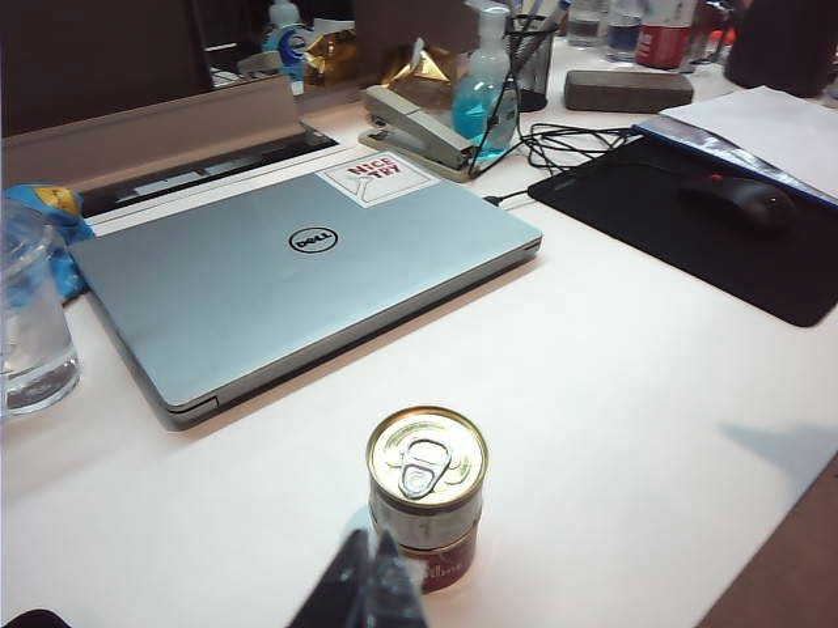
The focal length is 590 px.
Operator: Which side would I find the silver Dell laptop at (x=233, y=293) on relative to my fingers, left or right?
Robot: Left for the silver Dell laptop at (x=233, y=293).
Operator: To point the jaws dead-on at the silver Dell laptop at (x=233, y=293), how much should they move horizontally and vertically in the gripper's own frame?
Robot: To center the silver Dell laptop at (x=233, y=293) on the tool axis, the gripper moves 135 mm left and 114 mm down.
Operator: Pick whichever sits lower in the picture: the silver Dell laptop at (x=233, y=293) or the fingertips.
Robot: The fingertips are lower in the picture.
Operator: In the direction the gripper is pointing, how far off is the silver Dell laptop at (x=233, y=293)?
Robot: The silver Dell laptop at (x=233, y=293) is 315 mm ahead.
